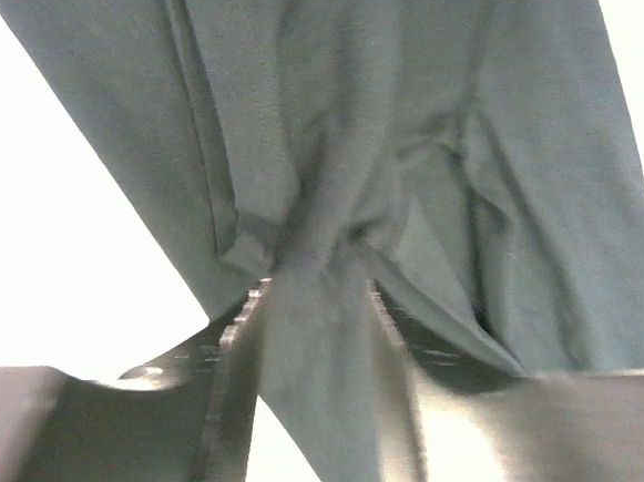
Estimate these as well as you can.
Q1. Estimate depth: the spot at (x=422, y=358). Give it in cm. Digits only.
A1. 8.4

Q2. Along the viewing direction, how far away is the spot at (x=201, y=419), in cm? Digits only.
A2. 6.5

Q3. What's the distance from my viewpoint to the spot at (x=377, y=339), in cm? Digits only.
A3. 11.1

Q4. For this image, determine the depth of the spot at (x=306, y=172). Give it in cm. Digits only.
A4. 19.0

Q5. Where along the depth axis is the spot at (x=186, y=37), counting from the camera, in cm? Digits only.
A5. 16.5

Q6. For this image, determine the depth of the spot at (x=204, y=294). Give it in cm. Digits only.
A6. 19.0

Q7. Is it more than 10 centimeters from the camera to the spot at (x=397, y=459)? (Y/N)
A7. N

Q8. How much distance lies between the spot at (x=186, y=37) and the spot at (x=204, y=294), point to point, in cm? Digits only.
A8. 10.5

